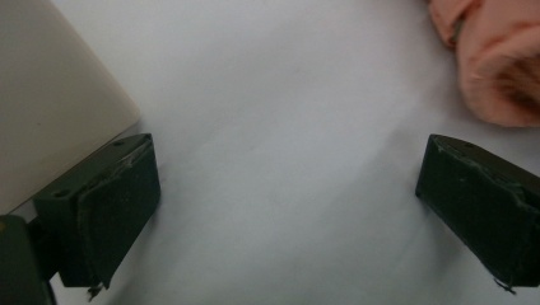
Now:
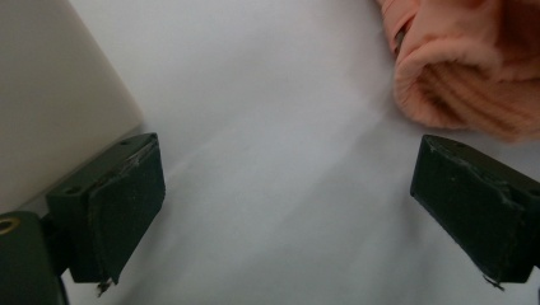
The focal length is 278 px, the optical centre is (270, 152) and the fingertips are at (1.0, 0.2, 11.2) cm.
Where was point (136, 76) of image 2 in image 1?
[135, 71]
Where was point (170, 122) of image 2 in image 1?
[170, 119]
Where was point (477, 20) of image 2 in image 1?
out of view
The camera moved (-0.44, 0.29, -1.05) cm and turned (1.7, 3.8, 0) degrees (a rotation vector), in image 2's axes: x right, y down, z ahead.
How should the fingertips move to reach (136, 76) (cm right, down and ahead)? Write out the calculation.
Match in image 1: (135, 71)
Lens distortion: small
With the camera's turn undone = (135, 71) rotated by (-1.7, -3.8, 0) degrees = (113, 77)
Disparity in x = 113 − 136 = -23 px
Pixels from centre = 113 − 270 = -157 px
Depth = (focal length × move right − pixels from centre × move ahead) / disparity = (278 × (-0.44) − (-157) × (-1.05)) / (-23) = (-122.32 − 164.85) / (-23) = -287.17 / (-23) = 12.5 cm
Right of the camera = (x − centre x) × depth / focal length = (136 − 270) × 12.5 / 278 = -6.0 cm
Down from the camera = (y − centre y) × depth / focal length = (76 − 152) × 12.5 / 278 = -3.4 cm
Offset = (right, down, depth) − fingertips = (-6.0, -3.4, 12.5) − (1.0, 0.2, 11.2) = (-7.0, -3.6, 1.3) cm
Between the fingers? no
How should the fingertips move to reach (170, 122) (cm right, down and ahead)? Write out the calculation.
Match in image 1: (170, 119)
Lens distortion: small
With the camera's turn undone = (170, 119) rotated by (-1.7, -3.8, 0) degrees = (149, 127)
Disparity in x = 149 − 170 = -21 px
Pixels from centre = 149 − 270 = -121 px
Depth = (focal length × move right − pixels from centre × move ahead) / disparity = (278 × (-0.44) − (-121) × (-1.05)) / (-21) = (-122.32 − 127.05) / (-21) = -249.37 / (-21) = 11.9 cm
Right of the camera = (x − centre x) × depth / focal length = (170 − 270) × 11.9 / 278 = -4.3 cm
Down from the camera = (y − centre y) × depth / focal length = (122 − 152) × 11.9 / 278 = -1.3 cm
Offset = (right, down, depth) − fingertips = (-4.3, -1.3, 11.9) − (1.0, 0.2, 11.2) = (-5.3, -1.5, 0.7) cm
Between the fingers? no
